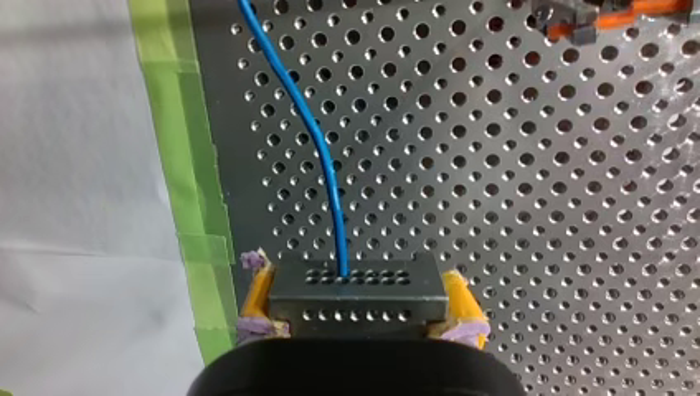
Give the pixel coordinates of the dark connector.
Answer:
(355, 286)

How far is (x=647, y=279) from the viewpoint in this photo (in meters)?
0.328

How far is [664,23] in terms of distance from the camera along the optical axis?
0.259 metres

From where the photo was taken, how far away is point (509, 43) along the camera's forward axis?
0.911 feet

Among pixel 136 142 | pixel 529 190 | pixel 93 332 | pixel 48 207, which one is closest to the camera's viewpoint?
pixel 529 190

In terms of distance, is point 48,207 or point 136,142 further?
point 48,207

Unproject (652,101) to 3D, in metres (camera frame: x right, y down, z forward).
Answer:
(0.168, -0.062, 0.278)

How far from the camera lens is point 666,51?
0.871 feet

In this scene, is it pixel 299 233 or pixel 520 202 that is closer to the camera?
pixel 520 202

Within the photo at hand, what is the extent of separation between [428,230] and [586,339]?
0.141m

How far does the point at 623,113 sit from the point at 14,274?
49.9 cm

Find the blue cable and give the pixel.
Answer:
(319, 141)

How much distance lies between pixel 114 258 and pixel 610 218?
367 millimetres

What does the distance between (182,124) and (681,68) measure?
299mm

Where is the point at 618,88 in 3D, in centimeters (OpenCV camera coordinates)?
(14.8, -6.9, 27.8)

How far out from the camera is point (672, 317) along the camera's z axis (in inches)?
13.42

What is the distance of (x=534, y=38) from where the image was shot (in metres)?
0.274

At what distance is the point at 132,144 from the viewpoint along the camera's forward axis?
1.153 ft

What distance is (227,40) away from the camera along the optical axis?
303mm
